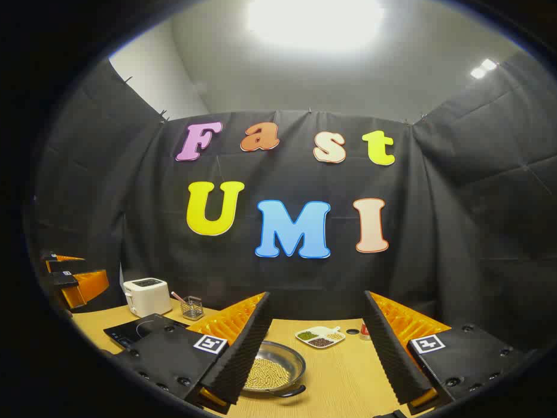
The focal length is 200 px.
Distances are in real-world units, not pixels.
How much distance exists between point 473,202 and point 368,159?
61.5cm

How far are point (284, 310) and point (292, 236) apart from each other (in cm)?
40.8

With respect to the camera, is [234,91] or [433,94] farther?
[234,91]

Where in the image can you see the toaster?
(146, 296)

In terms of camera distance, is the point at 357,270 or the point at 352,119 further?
the point at 352,119

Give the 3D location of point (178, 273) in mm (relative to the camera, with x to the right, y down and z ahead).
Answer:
(-577, 388, 918)

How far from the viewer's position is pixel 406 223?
794mm

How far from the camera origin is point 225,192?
98.9 centimetres

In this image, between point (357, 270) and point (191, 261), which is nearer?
point (357, 270)

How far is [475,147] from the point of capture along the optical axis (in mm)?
417

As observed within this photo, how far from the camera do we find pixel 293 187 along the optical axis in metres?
0.95

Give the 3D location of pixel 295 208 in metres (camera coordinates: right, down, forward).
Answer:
(0.082, -0.005, 0.918)

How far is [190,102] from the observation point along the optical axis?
6.694 feet

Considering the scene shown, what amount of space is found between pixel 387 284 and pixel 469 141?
2.808 feet

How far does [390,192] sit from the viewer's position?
86.8cm

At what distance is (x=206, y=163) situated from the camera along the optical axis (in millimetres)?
1061

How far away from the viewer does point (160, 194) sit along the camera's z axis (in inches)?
40.63

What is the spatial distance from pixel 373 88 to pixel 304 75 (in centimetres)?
82.5
